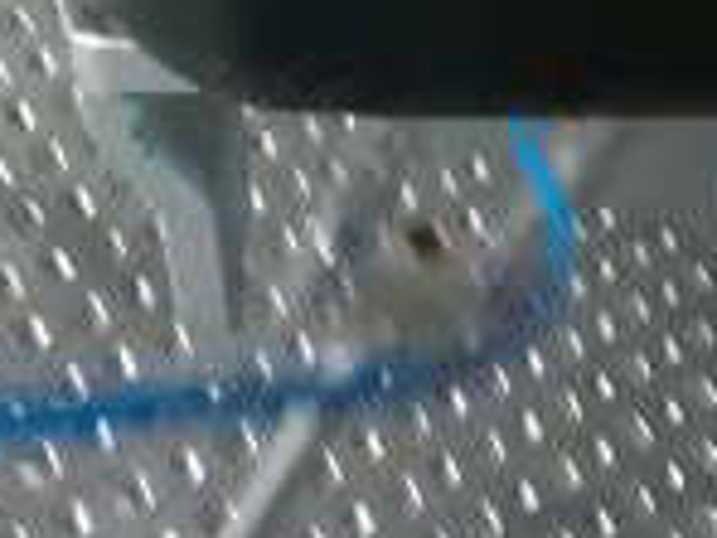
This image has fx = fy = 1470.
Work out how far the post seen at (283, 472) is from the camera's viewpoint. I need it in cm. approx. 25.7 cm
Guess how far point (438, 458) is from the lens. I need it in cm. approx. 34.6 cm
Is the camera more than 17 cm away from point (448, 278)? yes
What's the distance from my viewpoint to point (41, 235)? I need it in cm. approx. 34.3 cm
Say the depth of point (356, 491). I need it in cm. approx. 33.3 cm
Say the depth of point (685, 521). I need it in cm. approx. 36.1 cm
What's the z-distance of point (399, 414) from the camera? I need it in cm. approx. 35.0 cm
